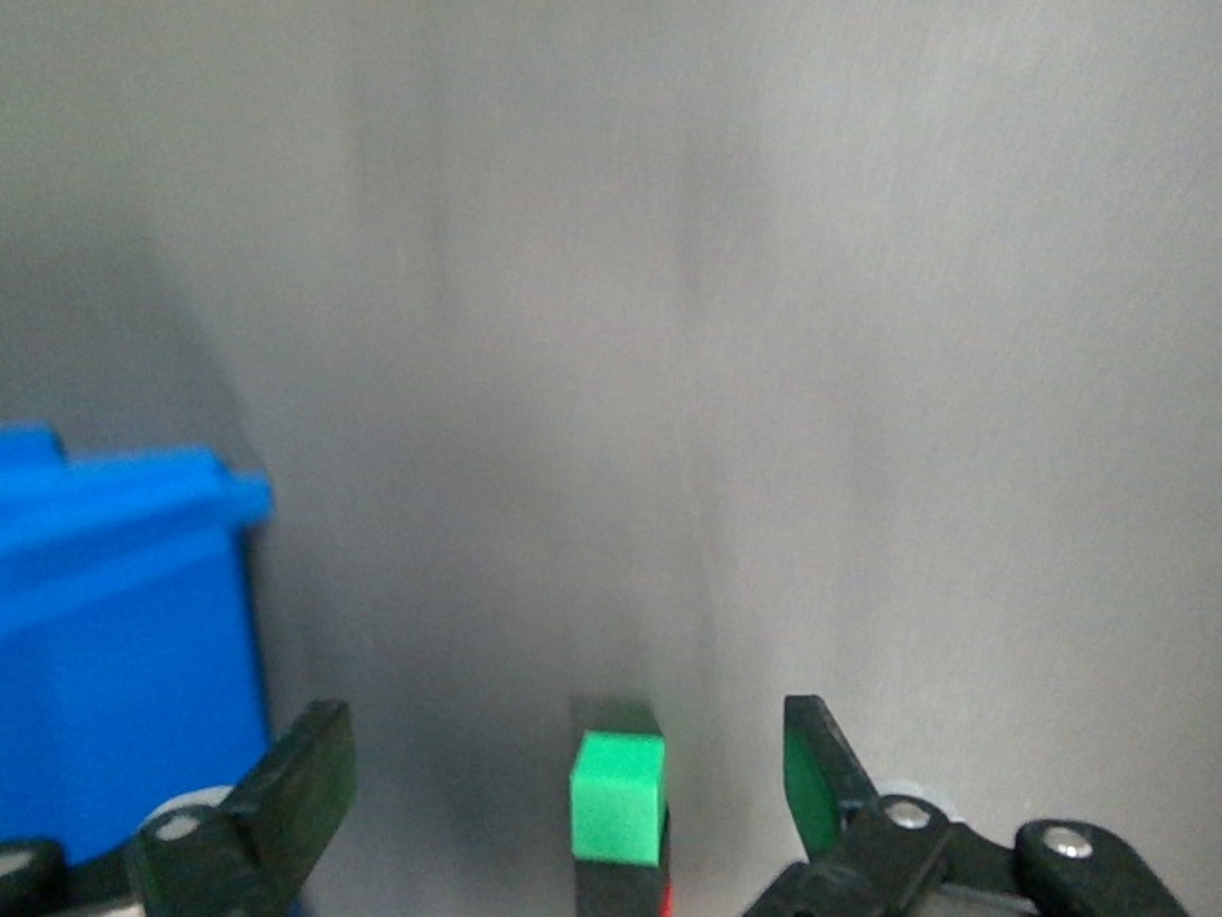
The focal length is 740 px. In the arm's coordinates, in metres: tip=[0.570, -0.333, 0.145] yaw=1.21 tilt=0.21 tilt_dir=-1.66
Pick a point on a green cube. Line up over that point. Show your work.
Green cube: at (617, 795)
Going straight down, the gripper lands at: (663, 567)
Gap right in the picture ~ -0.012 m
Gap up in the picture ~ -0.076 m
Picture right, in the arm's axes = (cos(yaw), sin(yaw)) = (cos(1.21), sin(1.21)) = (0.353, 0.936)
Picture up, in the arm's axes = (-sin(yaw), cos(yaw)) = (-0.936, 0.353)
Move = gap right * picture right + gap up * picture up = -0.012 * (0.353, 0.936) + (-0.076) * (-0.936, 0.353) = (0.067, -0.038) m
Target = tip + move = (0.570, -0.333) + (0.067, -0.038) = (0.637, -0.371) m
Distance to move = sqrt(0.067**2 + (-0.038)**2) = 0.077 m
Lined up before the move (within 0.02 m)? 0.077 >= 0.02, so no
